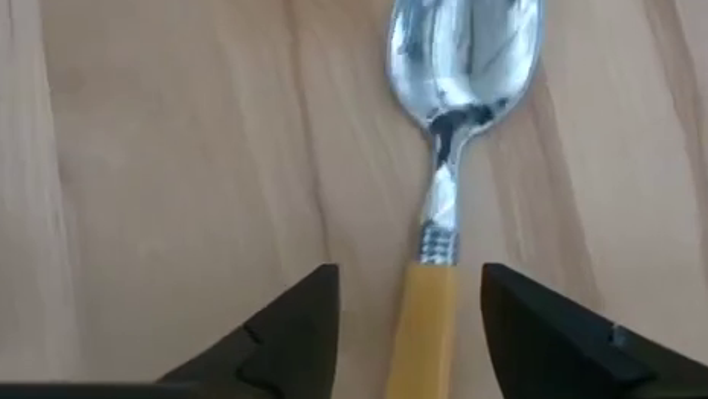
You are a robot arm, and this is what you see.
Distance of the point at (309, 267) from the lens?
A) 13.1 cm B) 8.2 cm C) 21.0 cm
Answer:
A
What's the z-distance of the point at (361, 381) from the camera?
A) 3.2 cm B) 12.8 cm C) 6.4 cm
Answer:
B
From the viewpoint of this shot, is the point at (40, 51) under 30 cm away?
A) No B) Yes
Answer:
B
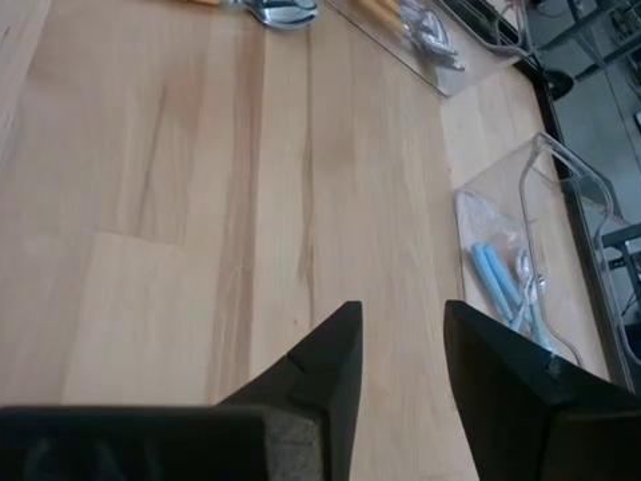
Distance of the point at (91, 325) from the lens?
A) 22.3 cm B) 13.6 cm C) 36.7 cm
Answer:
A
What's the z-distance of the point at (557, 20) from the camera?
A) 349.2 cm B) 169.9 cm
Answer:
A
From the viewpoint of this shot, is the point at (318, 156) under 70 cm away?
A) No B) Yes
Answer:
B
